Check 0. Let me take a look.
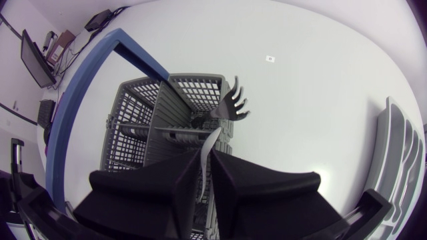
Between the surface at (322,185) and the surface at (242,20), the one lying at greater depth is the surface at (242,20).
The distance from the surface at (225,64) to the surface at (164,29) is 9.8 inches.
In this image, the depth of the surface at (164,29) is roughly 15.8 inches.
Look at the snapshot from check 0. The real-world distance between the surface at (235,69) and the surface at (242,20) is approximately 6.7 inches.
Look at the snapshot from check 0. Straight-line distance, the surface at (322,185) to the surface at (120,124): 12.9 inches.
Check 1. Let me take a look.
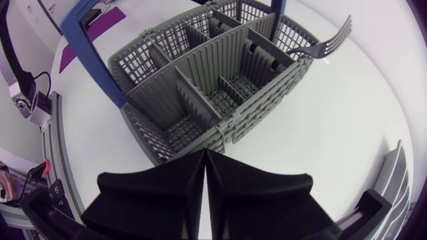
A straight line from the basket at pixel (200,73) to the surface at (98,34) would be 20.2 inches long.
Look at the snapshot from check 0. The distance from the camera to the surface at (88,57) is 3.4 inches.
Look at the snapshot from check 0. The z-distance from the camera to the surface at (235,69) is 11.4 inches.
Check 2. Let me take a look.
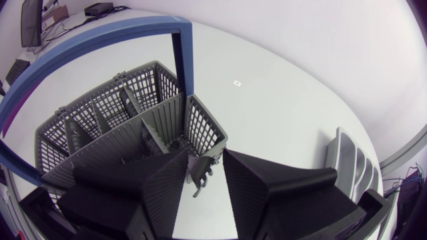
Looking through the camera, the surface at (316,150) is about 11.4 inches away.
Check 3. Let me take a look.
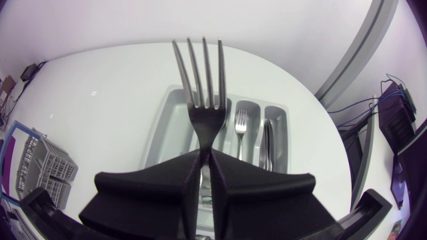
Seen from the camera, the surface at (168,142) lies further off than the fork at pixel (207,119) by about 9.0 inches.
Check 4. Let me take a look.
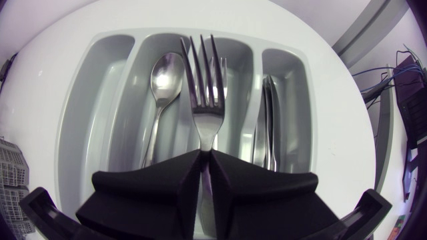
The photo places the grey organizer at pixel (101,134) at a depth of 6.6 inches.
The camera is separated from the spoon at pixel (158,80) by 6.6 inches.
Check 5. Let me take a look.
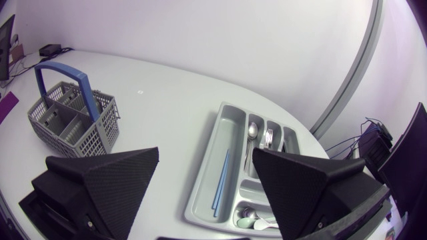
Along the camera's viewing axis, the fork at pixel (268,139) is 18.2 inches out.
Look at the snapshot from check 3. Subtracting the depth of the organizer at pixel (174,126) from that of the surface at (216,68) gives 4.3 inches.
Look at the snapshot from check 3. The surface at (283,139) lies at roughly 11.9 inches from the camera.
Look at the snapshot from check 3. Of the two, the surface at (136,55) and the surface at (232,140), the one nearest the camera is the surface at (232,140).
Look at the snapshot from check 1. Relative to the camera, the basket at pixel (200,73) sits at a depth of 7.3 inches.
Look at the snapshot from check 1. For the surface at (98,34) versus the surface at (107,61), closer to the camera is the surface at (107,61).
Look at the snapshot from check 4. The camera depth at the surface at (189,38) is 5.7 inches.
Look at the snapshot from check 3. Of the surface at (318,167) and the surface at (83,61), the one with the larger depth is the surface at (83,61).
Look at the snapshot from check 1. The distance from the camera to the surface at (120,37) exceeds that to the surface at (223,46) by 7.3 inches.
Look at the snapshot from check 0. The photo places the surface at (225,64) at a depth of 11.9 inches.
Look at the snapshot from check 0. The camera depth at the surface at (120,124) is 7.1 inches.
